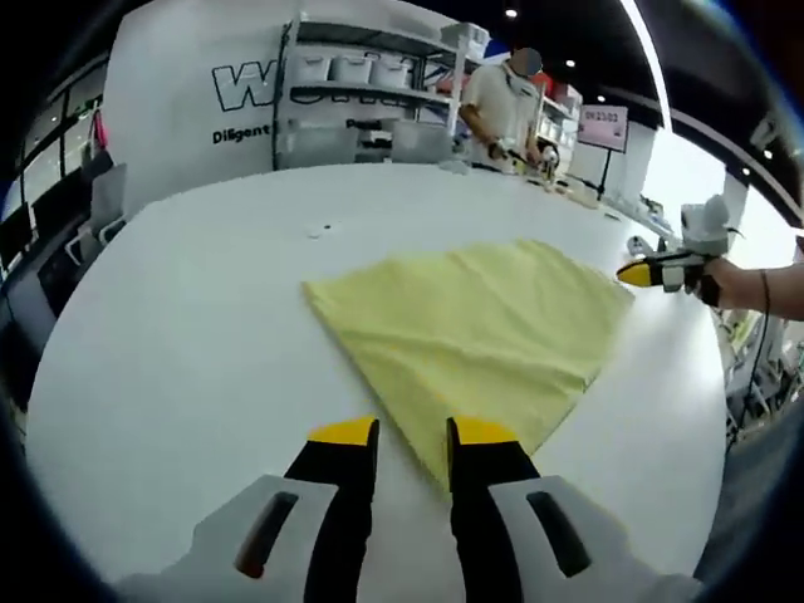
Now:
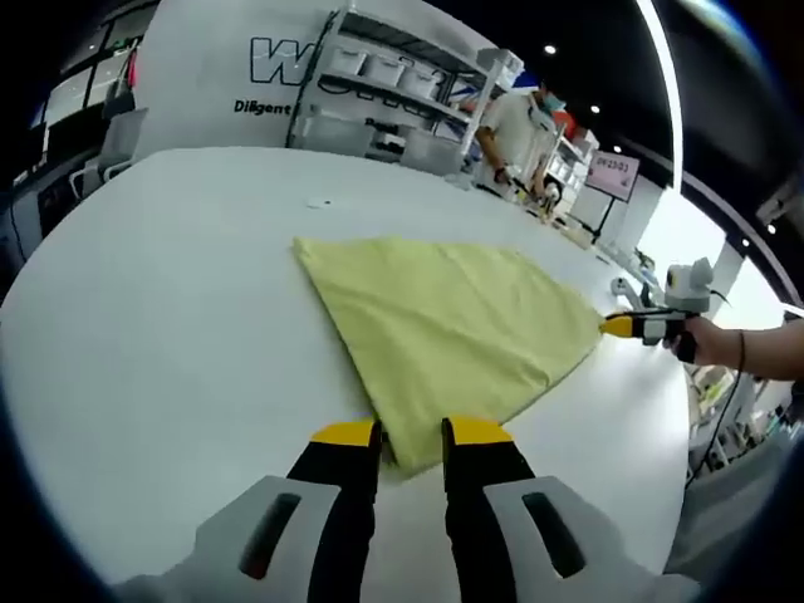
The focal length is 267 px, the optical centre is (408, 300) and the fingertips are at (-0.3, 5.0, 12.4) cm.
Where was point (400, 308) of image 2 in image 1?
[427, 343]
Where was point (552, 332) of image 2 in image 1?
[580, 325]
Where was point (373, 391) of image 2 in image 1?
[414, 442]
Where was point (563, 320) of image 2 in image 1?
[589, 308]
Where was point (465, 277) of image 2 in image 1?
[484, 283]
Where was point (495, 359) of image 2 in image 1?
[531, 378]
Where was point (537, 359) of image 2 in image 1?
[570, 363]
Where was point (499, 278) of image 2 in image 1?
[518, 275]
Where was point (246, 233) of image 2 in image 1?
[252, 285]
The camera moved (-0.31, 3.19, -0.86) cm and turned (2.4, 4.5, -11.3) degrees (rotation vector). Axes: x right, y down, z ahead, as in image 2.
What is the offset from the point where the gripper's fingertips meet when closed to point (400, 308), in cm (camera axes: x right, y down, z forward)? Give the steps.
In image 1: (427, 343)
Lens distortion: small
With the camera's turn undone = (427, 343) rotated by (-2.4, -4.5, 11.3) degrees = (396, 355)
Disparity in y = 355 - 308 = 47 px
Pixels from centre = 355 - 300 = 55 px
Depth = (focal length × move down - pixels from centre × move ahead) / disparity = (267 × 3.19 - 55 × (-0.86)) / 47 = (851.73 - (-47.3)) / 47 = 899.03 / 47 = 19.1 cm
Right of the camera = (x - centre x) × depth / focal length = (400 - 408) × 19.1 / 267 = -0.6 cm
Down from the camera = (y - centre y) × depth / focal length = (308 - 300) × 19.1 / 267 = 0.6 cm
From the fingertips = (right, down, depth) - fingertips = (-0.6, 0.6, 19.1) - (-0.3, 5.0, 12.4) = (-0.3, -4.4, 6.7) cm
Between the fingers? no
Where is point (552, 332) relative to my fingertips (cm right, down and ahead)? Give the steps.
In image 1: (580, 325)
Lens distortion: too large to triangulate
Estimated depth ≈ 25.3 cm
Right of the camera ≈ 15.2 cm
Down from the camera ≈ 3.3 cm
From the fingertips = (right, down, depth) - fingertips = (15.2, 3.3, 25.3) - (-0.3, 5.0, 12.4) = (15.5, -1.7, 12.9) cm
Between the fingers? no
